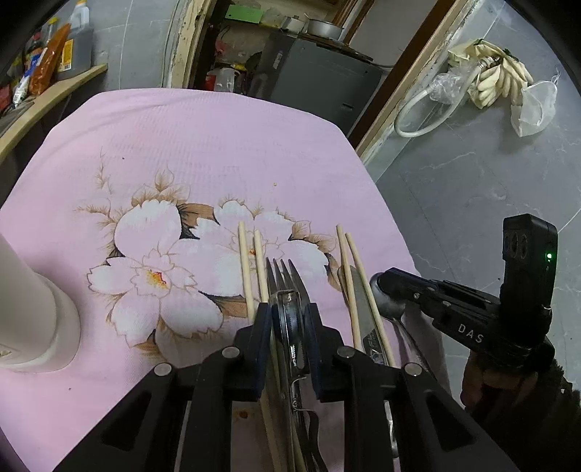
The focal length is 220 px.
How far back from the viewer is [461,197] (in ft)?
1.702

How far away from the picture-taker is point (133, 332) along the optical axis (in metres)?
0.099

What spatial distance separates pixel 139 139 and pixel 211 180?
0.332 feet

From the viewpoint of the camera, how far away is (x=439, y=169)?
0.590 metres

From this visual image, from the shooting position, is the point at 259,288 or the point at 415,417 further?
the point at 259,288

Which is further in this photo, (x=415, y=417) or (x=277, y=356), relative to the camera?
(x=277, y=356)

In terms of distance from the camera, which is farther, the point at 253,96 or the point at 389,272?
the point at 253,96

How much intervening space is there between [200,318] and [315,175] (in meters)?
0.196

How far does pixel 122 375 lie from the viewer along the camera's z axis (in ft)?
0.276

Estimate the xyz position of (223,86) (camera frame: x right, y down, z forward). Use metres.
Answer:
(-0.411, -1.086, 1.112)

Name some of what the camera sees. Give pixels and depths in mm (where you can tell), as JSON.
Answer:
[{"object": "knife", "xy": [361, 301], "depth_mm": 171}, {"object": "spoon", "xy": [392, 309], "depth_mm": 176}, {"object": "metal fork", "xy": [287, 280], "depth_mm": 159}, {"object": "pink flowered cloth", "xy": [218, 153], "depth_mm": 203}, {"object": "tall white cup", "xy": [33, 320]}]

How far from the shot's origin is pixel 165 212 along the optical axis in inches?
5.62

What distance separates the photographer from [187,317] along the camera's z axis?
116 millimetres

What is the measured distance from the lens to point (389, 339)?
0.533ft

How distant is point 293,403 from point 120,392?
0.099 m

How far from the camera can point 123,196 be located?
138 mm

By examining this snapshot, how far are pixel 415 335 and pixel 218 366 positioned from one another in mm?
178

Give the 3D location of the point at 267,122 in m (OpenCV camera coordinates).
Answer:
(-0.028, -0.181, 0.272)
